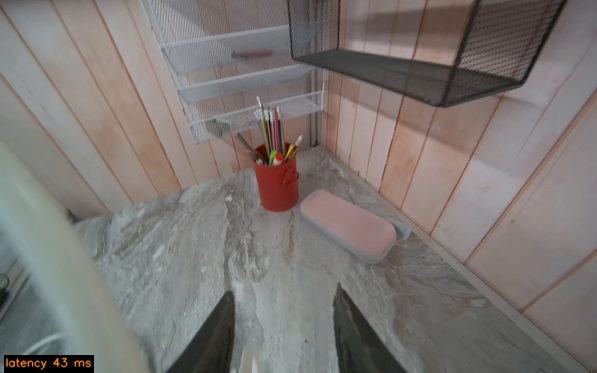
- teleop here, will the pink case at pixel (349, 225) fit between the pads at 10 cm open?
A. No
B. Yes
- B
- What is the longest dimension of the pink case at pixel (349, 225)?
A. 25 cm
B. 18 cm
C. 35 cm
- B
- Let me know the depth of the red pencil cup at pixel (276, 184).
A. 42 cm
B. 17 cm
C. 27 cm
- A
